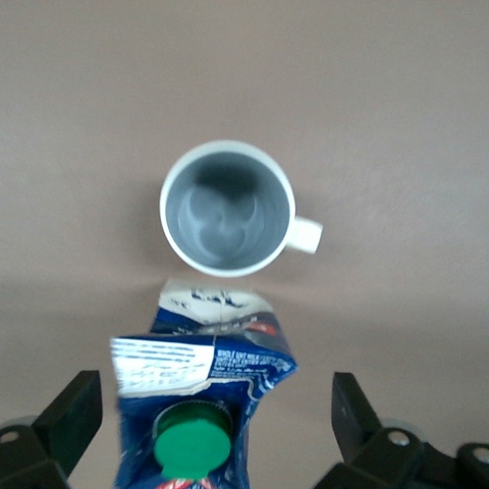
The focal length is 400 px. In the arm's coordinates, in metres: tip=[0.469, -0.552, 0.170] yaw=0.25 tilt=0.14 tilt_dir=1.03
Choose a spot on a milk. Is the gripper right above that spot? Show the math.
Milk: at (203, 391)
Spot straight below the gripper: (216, 396)
Offset right in the image ≈ -0.006 m
Offset up in the image ≈ 0.001 m
Image right, in the arm's axes = (cos(yaw), sin(yaw)) = (cos(0.25), sin(0.25)) = (0.969, 0.247)
Image up, in the arm's axes = (-sin(yaw), cos(yaw)) = (-0.247, 0.969)
Move = offset right * image right + offset up * image up = -0.006 * (0.969, 0.247) + 0.001 * (-0.247, 0.969) = (-0.006, -0.001) m
Goal = tip + move = (0.469, -0.552) + (-0.006, -0.001) = (0.463, -0.553) m
Length of the move = sqrt((-0.006)^2 + (-0.001)^2) = 0.006 m
Lined up (within 0.02 m)? 0.006 < 0.02, so yes
